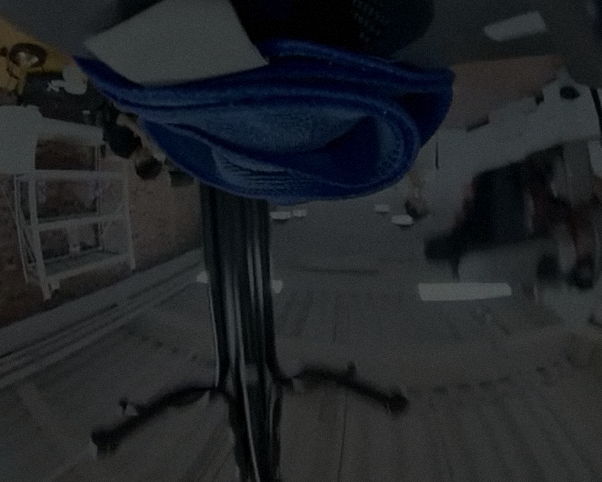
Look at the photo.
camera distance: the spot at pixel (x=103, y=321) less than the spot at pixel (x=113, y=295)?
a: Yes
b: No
a
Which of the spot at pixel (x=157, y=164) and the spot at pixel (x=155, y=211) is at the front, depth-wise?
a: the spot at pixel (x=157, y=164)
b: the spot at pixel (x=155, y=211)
a
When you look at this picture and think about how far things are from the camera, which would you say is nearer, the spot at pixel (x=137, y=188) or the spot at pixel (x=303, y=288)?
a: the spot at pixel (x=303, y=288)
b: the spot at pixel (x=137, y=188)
b
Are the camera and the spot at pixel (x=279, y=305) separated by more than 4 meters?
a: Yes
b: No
b
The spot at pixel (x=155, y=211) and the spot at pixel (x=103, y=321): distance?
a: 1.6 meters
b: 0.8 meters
a
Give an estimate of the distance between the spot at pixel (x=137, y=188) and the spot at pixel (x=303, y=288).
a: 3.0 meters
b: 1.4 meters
a
